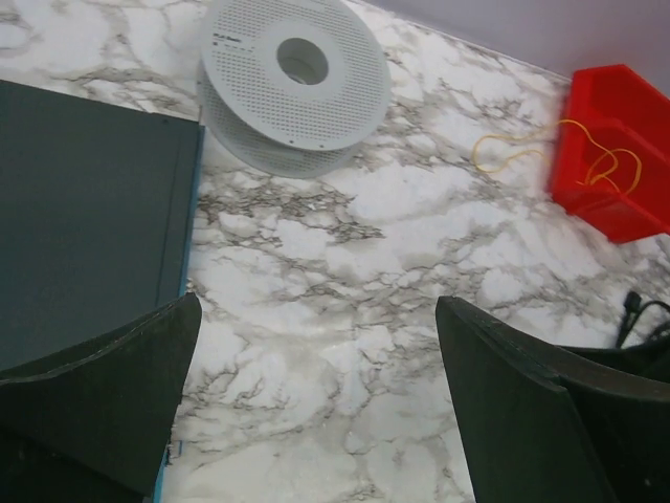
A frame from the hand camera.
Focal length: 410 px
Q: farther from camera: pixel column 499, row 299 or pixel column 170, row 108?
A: Pixel column 499, row 299.
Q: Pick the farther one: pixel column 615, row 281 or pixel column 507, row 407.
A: Pixel column 615, row 281.
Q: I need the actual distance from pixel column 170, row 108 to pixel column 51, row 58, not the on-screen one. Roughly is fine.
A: ~11 centimeters.
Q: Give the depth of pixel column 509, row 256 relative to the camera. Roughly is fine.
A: ~54 centimeters.
